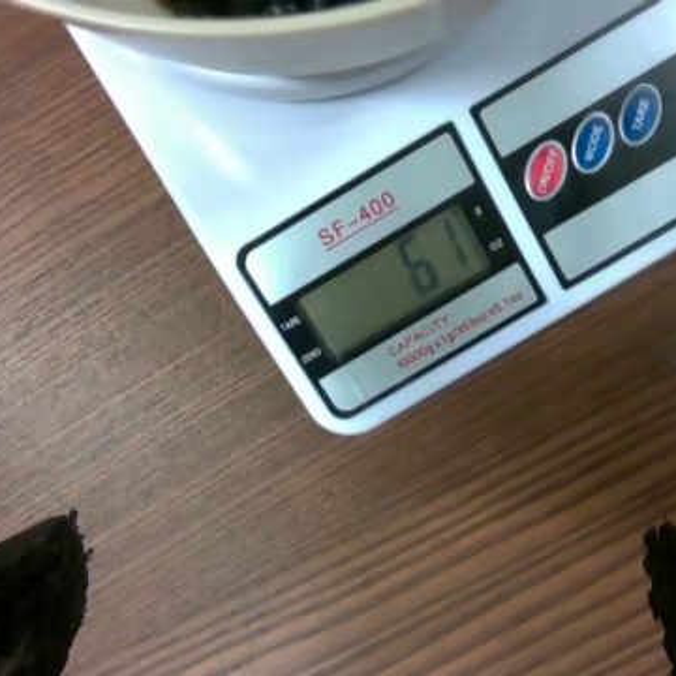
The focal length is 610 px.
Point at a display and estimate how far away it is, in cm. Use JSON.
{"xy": [425, 265], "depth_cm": 16.5}
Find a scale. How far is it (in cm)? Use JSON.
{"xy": [421, 213], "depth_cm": 16.2}
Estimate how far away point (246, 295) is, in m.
0.164
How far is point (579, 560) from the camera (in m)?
0.192
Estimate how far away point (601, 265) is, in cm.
16.7
